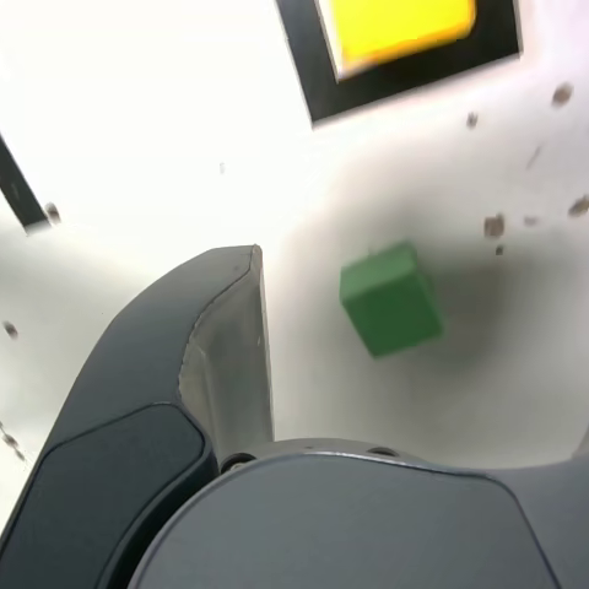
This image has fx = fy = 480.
Point to the yellow cube, then give the depth in cm.
Answer:
(399, 27), 20 cm
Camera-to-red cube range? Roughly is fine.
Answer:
Not in view
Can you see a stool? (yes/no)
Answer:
No
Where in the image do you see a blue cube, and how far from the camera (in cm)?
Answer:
Blue cube not found
